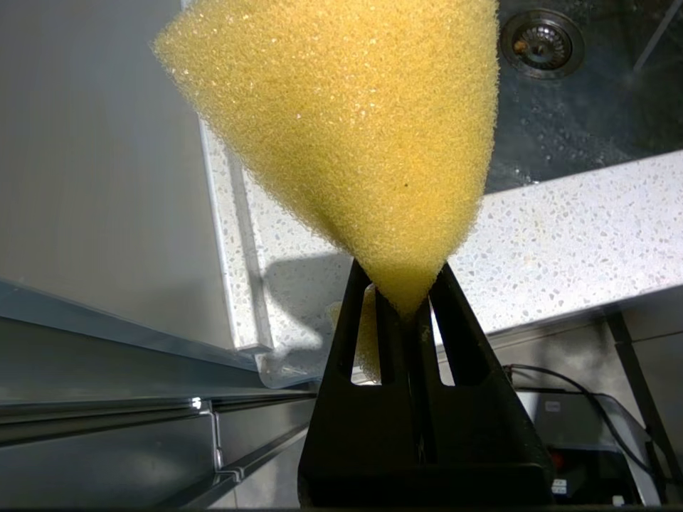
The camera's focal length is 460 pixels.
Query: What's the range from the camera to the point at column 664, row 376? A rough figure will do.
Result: 90 cm
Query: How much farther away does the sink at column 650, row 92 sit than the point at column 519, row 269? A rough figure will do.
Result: 31 cm
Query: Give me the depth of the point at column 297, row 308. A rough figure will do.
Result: 32 cm
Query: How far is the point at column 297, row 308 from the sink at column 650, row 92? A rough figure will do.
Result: 60 cm
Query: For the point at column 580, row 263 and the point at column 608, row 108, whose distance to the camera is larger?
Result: The point at column 608, row 108
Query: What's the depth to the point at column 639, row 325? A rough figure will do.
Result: 93 cm
